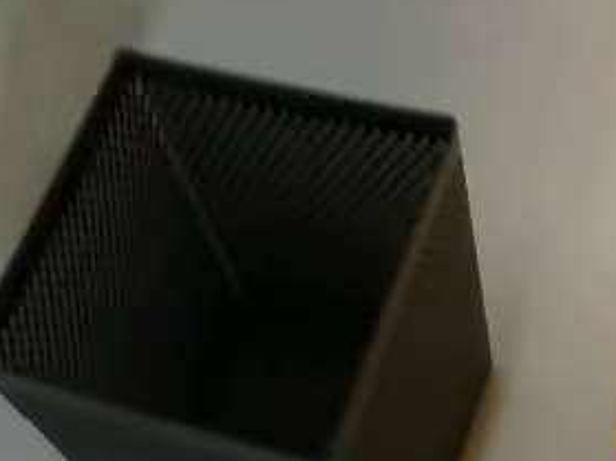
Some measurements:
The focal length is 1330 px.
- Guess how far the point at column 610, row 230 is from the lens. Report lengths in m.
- Approx. 0.347 metres.
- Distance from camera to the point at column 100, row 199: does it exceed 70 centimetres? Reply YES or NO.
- NO.
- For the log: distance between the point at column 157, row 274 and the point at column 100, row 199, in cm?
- Approx. 3.4 centimetres.
